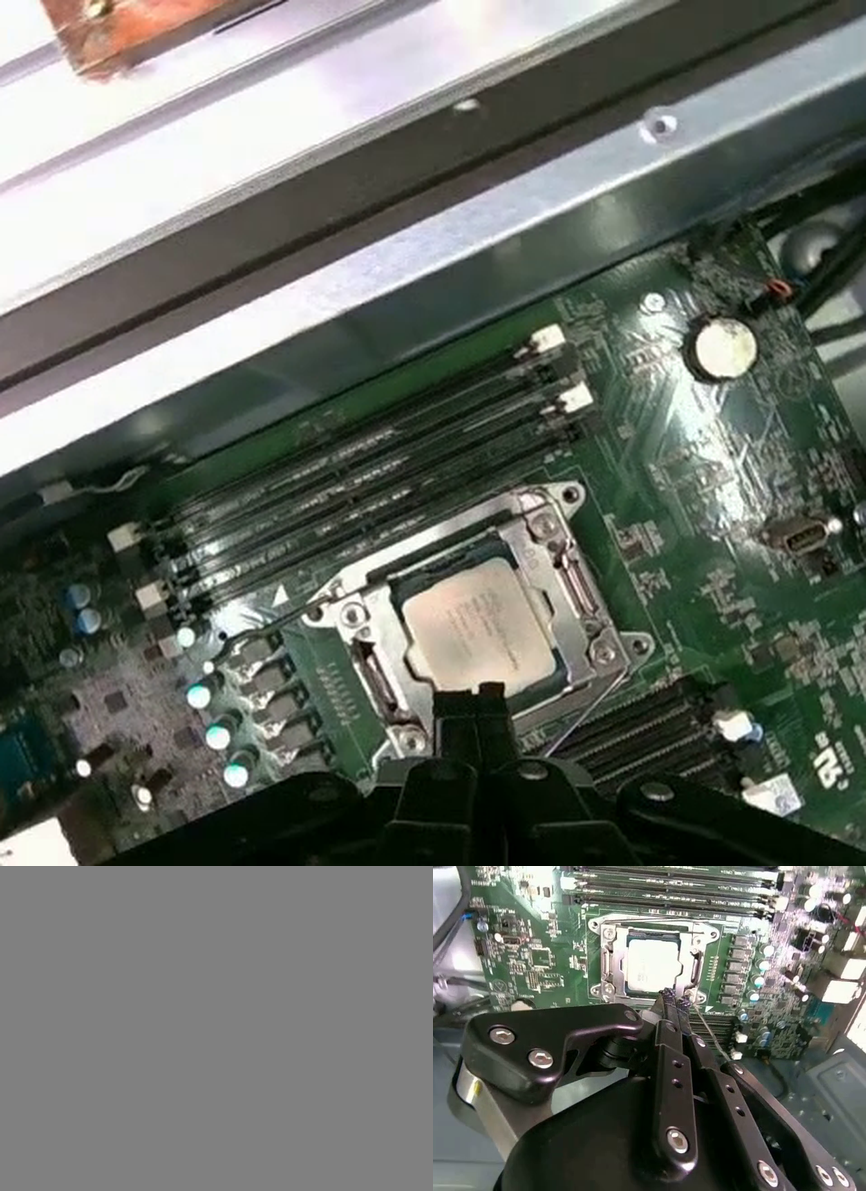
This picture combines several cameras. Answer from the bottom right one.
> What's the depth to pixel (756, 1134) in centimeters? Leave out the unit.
7.6
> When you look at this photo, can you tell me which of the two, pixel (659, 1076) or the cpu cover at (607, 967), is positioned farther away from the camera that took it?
cpu cover at (607, 967)
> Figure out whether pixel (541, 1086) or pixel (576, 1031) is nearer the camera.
pixel (541, 1086)
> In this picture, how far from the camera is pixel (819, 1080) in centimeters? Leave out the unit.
21.1
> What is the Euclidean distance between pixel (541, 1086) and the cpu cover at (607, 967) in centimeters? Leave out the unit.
16.5
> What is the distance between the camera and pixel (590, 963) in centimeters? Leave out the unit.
22.5
